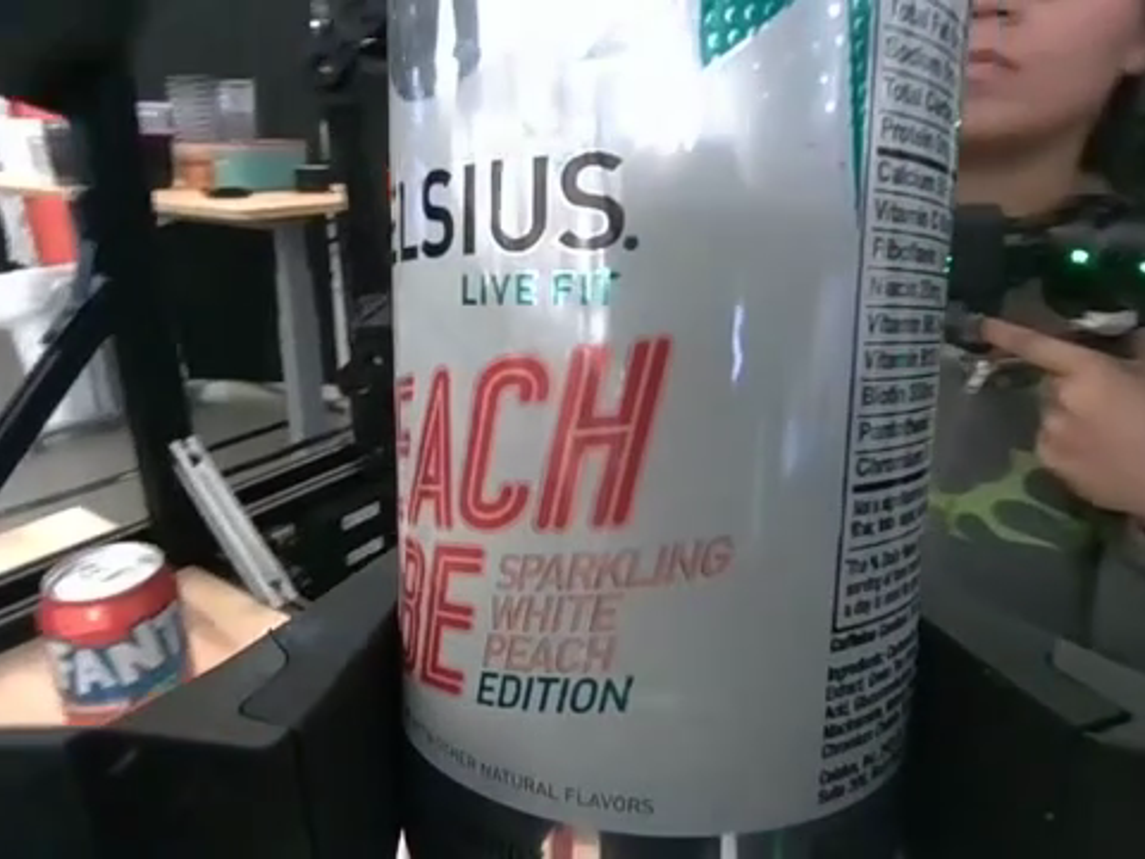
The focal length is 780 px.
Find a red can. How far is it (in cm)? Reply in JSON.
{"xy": [110, 600], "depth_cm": 37.8}
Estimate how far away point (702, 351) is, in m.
0.06
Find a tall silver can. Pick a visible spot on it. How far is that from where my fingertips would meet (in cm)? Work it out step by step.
Where the fingertips would meet: pixel (636, 571), depth ~ 11.0 cm
Tall silver can: pixel (671, 180), depth ~ 5.9 cm
Ahead = object depth - fingertip depth = 5.9 - 11.0 = -5.1 cm
Right of the fingertips ~ -0.2 cm
Down from the fingertips ~ -3.9 cm
Total distance = sqrt(ahead**2 + right**2 + down**2) = sqrt((-5.1)**2 + (-0.2)**2 + (-3.9)**2) = 6.4 cm
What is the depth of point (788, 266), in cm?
6.1
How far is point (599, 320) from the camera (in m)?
0.06
